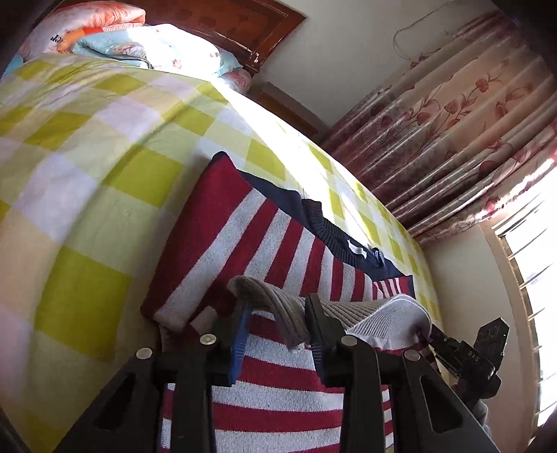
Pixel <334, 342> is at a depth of 3.1 inches.
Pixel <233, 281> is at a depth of 5.3 inches.
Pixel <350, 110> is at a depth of 52.7 inches.
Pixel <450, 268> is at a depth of 21.4 inches.
